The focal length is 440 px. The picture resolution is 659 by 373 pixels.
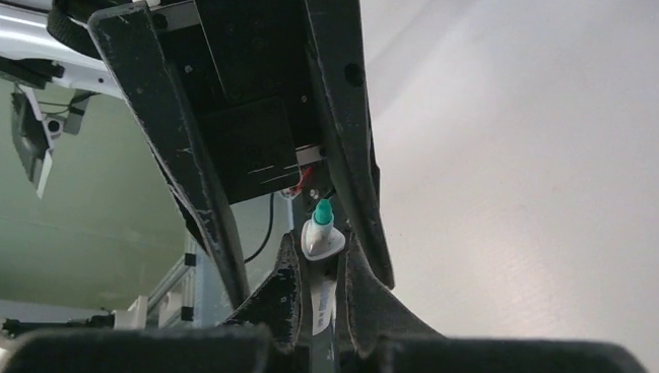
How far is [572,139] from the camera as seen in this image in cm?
33.9

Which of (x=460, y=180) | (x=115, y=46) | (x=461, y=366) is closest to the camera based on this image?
(x=461, y=366)

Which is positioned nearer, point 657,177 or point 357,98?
point 357,98

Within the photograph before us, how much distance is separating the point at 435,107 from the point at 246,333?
46.6cm

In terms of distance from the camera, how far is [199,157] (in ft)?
0.516

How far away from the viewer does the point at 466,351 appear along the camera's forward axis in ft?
0.109

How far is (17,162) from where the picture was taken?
1393 mm

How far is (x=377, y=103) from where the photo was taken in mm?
564

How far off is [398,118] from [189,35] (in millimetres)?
375

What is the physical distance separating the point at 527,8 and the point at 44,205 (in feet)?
5.545

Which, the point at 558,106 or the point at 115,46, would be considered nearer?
the point at 115,46

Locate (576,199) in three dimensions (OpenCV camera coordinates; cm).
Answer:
(18.4, 1.0, 32.4)

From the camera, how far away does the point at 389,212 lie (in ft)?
1.608

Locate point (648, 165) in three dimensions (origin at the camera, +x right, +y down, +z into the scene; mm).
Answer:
(214, -14, 290)

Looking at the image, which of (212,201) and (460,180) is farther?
(460,180)

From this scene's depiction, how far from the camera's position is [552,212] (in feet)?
1.104

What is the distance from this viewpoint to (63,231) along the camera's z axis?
1.677 metres

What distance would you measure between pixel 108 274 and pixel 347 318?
6.991 ft

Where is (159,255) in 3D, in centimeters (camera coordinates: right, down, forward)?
(-74.8, 30.5, 192.5)

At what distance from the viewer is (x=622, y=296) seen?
0.927 feet

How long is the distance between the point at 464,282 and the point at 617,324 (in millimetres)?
125

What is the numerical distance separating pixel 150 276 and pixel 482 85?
1.921 meters

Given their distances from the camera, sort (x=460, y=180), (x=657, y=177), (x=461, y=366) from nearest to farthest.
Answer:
(x=461, y=366)
(x=657, y=177)
(x=460, y=180)
